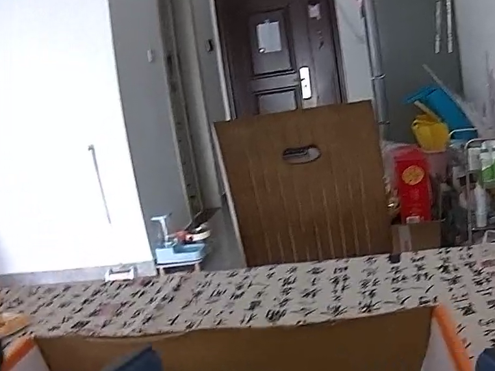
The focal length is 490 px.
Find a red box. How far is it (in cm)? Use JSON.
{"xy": [410, 160], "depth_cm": 187.7}
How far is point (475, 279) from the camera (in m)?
0.516
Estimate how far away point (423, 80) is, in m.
2.838
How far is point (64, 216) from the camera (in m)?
2.745
